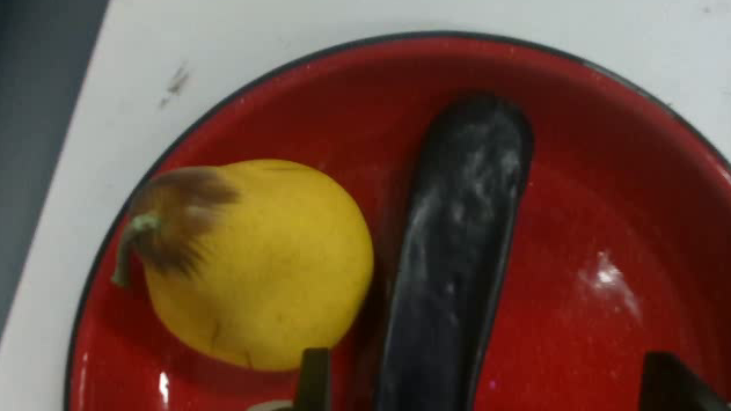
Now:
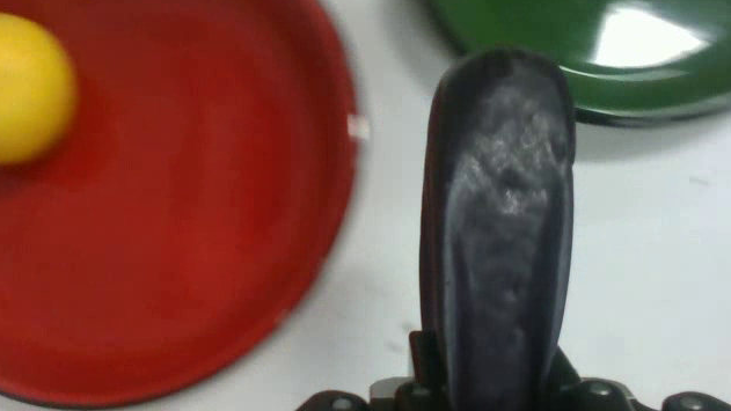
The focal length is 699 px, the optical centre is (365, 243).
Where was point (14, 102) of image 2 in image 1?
[326, 302]
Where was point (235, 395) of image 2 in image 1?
out of view
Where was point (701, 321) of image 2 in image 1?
out of view
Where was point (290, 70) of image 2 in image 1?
[684, 291]
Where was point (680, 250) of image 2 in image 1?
out of view
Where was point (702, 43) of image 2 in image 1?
out of view
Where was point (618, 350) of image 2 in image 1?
out of view
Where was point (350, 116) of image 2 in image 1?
out of view
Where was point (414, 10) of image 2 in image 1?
out of view
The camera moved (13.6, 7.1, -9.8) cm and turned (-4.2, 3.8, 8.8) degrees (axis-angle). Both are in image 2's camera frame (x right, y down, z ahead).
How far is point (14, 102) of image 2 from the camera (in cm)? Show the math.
Match in image 1: (326, 302)
Lens distortion: small
With the camera's turn undone = (326, 302) rotated by (4.2, -3.8, -8.8) degrees = (285, 260)
Shift in x = 285 - 14 = 271 px
Pixels from centre = 285 - 365 = -80 px
Depth = (focal length * move right - pixels from centre * move ahead) / shift = (699 * 13.6 - (-80) * (-9.8)) / 271 = (9506.4 - 784) / 271 = 8722.4 / 271 = 32.2 cm
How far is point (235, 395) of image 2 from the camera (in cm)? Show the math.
Match in image 1: out of view, so can't triangulate
Estimated depth ~ 35.2 cm
